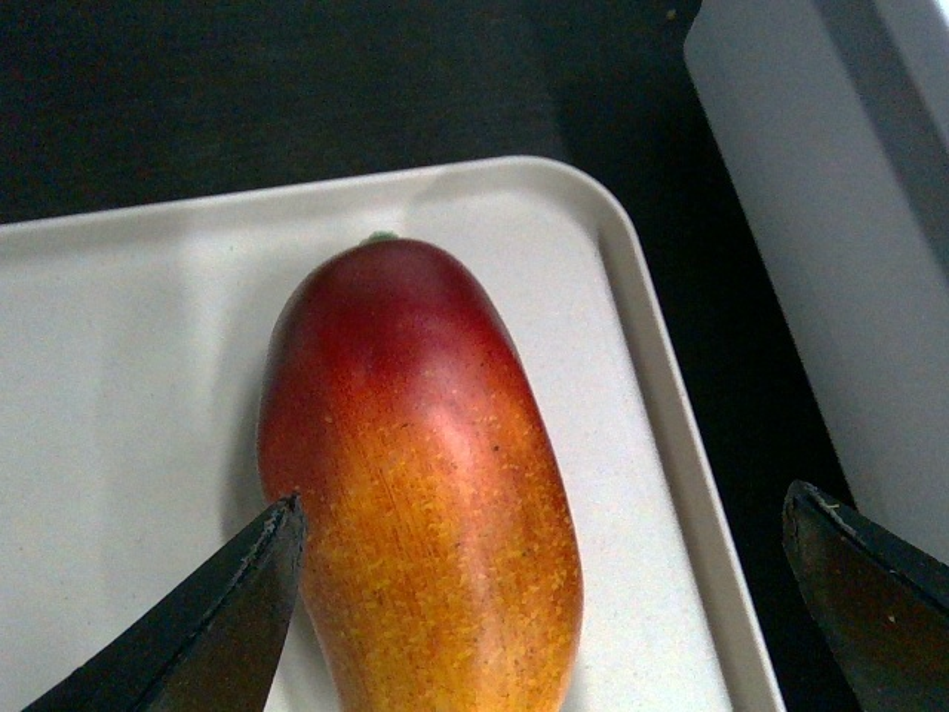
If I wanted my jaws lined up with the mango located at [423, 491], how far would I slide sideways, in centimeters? 2.0 centimeters to the left.
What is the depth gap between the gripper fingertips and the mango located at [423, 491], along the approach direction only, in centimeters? 0.5 centimeters.
